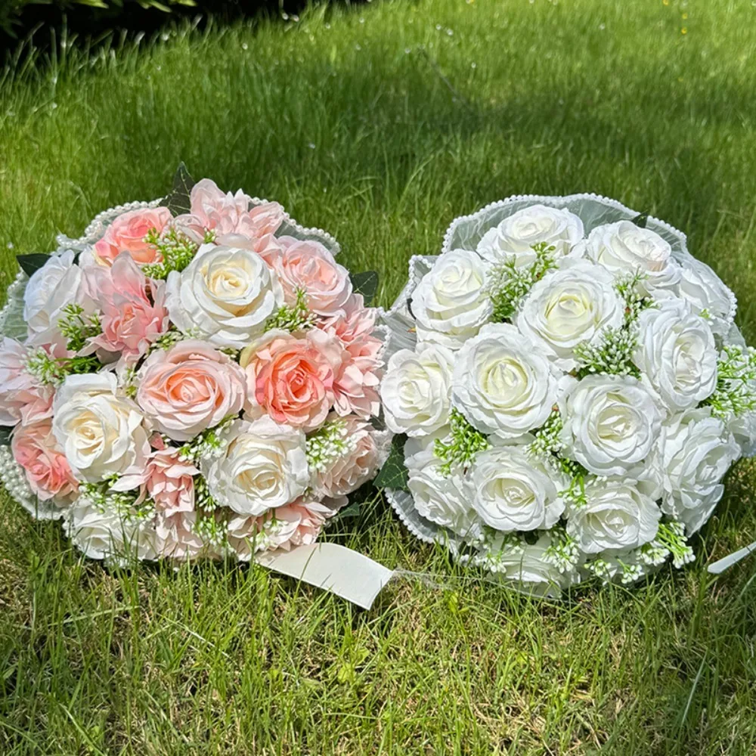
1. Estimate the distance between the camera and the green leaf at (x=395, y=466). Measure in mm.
877 millimeters
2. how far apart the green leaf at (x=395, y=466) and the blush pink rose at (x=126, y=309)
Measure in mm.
214 millimeters
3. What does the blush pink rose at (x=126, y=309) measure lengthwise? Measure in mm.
71 millimeters
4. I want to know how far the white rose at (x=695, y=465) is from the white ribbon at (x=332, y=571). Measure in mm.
250 millimeters
